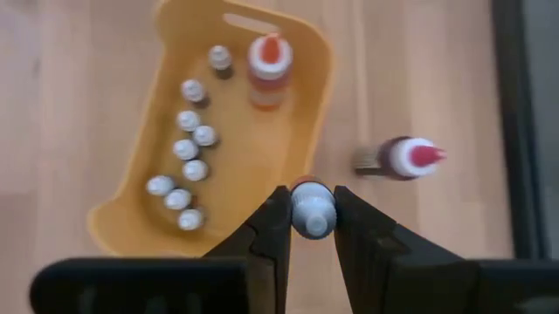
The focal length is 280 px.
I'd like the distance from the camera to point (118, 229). The camera is 21.5cm from point (118, 229).
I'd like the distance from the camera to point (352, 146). The camera is 29.4cm from point (352, 146).
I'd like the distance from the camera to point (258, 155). The camera is 28.5cm from point (258, 155).
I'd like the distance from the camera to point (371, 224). The camera is 7.3cm from point (371, 224).
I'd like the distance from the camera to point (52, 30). The camera is 28.2cm from point (52, 30).
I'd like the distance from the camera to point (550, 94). The camera is 31.5cm from point (550, 94).
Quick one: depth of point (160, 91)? Its depth is about 24.5cm.
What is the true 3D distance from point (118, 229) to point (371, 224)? About 20.6cm.
